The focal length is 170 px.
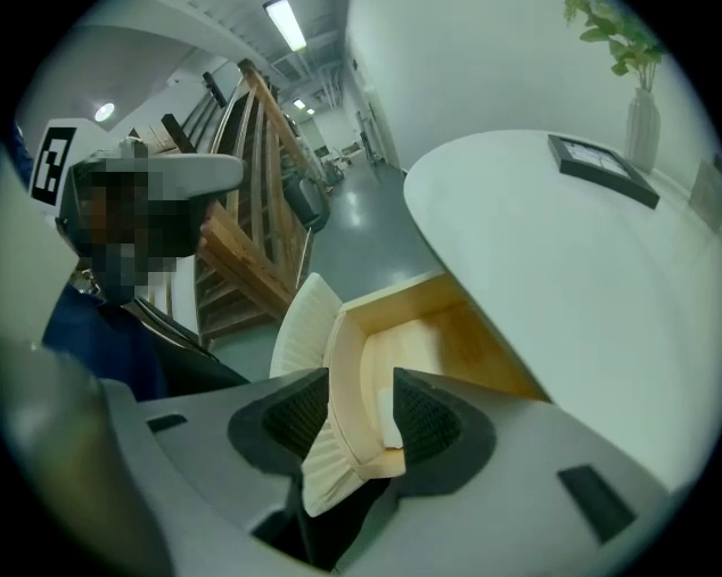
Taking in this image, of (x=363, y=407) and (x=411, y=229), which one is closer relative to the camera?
(x=363, y=407)

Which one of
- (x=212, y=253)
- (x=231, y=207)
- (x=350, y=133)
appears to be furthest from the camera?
(x=350, y=133)

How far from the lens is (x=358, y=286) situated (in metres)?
1.19

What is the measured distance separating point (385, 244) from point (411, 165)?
1170 mm

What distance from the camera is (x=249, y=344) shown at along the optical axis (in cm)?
124.3

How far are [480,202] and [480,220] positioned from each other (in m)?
0.03

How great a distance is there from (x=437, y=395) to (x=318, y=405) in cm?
6.4

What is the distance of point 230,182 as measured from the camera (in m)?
0.09

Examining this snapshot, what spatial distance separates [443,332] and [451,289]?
77mm

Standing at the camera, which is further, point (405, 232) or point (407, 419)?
point (405, 232)

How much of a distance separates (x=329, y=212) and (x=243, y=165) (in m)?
2.25

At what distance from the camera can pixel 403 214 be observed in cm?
152.5

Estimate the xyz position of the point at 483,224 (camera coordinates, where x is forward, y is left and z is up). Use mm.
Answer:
(89, -75, 39)

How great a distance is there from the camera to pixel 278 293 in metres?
0.82

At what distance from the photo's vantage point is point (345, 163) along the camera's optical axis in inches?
141.68

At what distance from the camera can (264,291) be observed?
30.72 inches

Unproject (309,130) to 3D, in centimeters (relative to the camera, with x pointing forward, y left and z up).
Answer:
(296.2, 116.7, 357.2)

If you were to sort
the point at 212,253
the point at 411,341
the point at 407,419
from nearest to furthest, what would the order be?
the point at 407,419, the point at 411,341, the point at 212,253

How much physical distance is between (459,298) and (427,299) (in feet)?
0.22

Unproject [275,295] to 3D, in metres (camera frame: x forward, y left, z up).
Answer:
(0.812, 0.432, -0.035)

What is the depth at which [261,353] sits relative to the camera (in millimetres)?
1144

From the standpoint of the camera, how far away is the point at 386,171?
8.232 ft

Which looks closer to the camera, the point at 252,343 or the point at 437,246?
the point at 437,246
